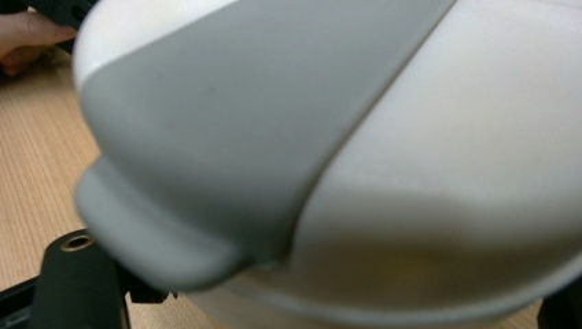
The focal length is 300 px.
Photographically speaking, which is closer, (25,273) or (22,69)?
(25,273)

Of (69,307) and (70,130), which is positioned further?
(70,130)

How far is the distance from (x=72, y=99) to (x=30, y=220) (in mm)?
104

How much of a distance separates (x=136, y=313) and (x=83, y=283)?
6.5 cm

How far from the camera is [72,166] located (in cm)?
17.5

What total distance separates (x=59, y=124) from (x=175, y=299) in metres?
0.16

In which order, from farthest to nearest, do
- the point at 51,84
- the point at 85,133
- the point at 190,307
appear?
the point at 51,84
the point at 85,133
the point at 190,307

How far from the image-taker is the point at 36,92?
220mm

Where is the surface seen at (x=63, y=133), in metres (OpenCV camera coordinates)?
(-0.148, -0.020, 0.193)

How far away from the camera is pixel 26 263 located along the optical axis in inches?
5.37

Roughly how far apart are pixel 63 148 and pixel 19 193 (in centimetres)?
3.5

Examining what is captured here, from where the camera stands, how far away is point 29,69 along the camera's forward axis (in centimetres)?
24.0

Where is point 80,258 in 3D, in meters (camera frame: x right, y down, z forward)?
(-0.047, 0.021, 0.066)

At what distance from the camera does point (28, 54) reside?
220 mm

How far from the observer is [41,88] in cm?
22.4

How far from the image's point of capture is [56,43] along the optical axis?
0.689 ft

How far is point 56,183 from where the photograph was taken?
0.547 ft
